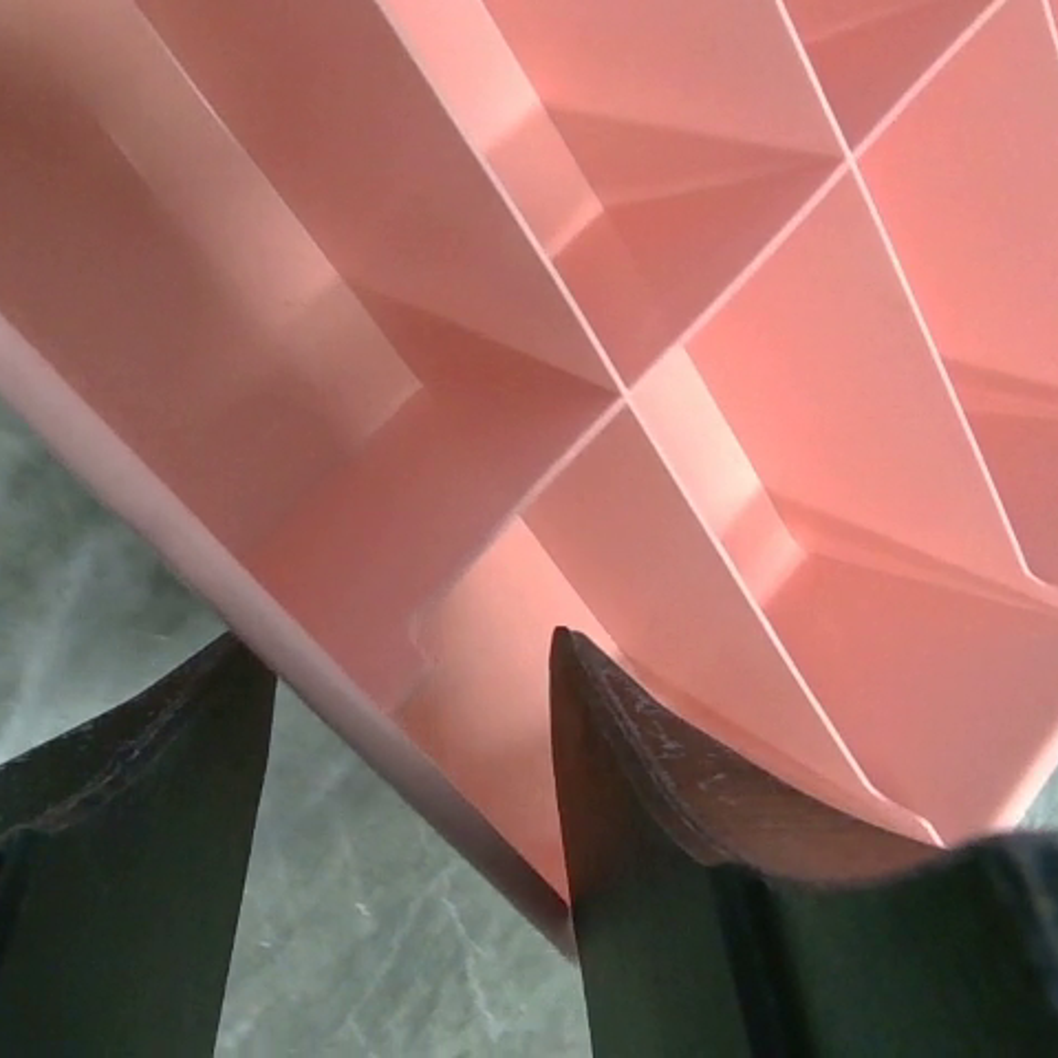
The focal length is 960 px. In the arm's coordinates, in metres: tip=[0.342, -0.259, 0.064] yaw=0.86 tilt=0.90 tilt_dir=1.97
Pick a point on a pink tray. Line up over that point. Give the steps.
Pink tray: pixel (746, 336)
Where the gripper would land: (300, 596)
Offset right in the image ~ 0.093 m
Offset up in the image ~ 0.055 m
Image right, in the arm's axes = (cos(yaw), sin(yaw)) = (cos(0.86), sin(0.86)) = (0.652, 0.758)
Image up, in the arm's axes = (-sin(yaw), cos(yaw)) = (-0.758, 0.652)
Move = offset right * image right + offset up * image up = 0.093 * (0.652, 0.758) + 0.055 * (-0.758, 0.652) = (0.019, 0.106) m
Goal = tip + move = (0.342, -0.259) + (0.019, 0.106) = (0.361, -0.153) m
Length of the move = sqrt(0.019**2 + 0.106**2) = 0.108 m
Lined up before the move (within 0.02 m)? 0.108 >= 0.02, so no
